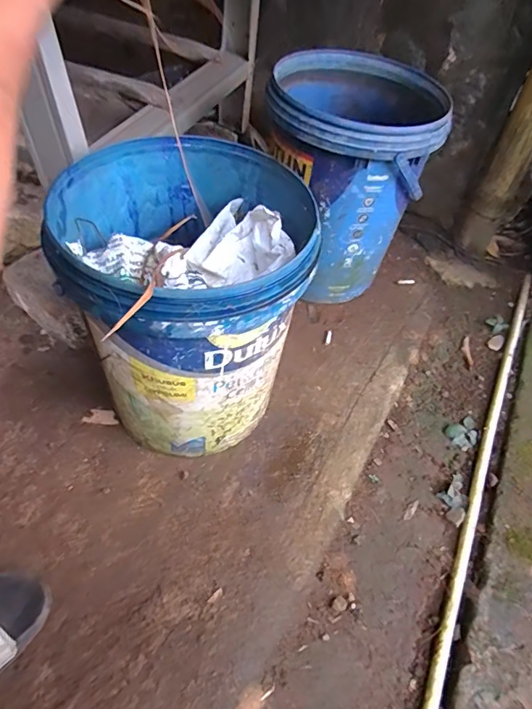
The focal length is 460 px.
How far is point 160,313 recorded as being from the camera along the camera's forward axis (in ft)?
1.437

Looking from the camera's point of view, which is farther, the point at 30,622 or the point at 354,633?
the point at 354,633

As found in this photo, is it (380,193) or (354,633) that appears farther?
(380,193)

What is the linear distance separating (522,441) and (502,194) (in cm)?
55.9

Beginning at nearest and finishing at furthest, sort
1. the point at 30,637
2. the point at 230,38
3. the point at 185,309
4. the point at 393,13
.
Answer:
the point at 185,309, the point at 30,637, the point at 230,38, the point at 393,13

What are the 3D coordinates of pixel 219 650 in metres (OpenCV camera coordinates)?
(-0.057, 0.364, 0.561)

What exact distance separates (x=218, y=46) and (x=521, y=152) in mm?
748

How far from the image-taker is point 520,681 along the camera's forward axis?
1.880 ft

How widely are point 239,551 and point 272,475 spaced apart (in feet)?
0.411

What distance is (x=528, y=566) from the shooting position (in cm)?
67.0

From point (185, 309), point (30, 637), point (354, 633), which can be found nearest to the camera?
point (185, 309)

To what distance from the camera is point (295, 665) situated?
0.578 m

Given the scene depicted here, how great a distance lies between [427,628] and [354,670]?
4.54 inches

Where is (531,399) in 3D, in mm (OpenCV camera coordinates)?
(515, 88, 885)

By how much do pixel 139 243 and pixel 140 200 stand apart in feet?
0.277

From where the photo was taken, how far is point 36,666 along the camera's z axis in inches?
21.19

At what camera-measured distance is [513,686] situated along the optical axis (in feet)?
1.863

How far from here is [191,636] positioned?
0.568 metres

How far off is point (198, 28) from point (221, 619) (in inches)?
47.04

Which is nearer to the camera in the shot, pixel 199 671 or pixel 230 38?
pixel 199 671

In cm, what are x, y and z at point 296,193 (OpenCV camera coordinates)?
(3.9, -21.0, 59.5)

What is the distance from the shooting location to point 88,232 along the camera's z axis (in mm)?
598

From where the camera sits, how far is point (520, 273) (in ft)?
3.701
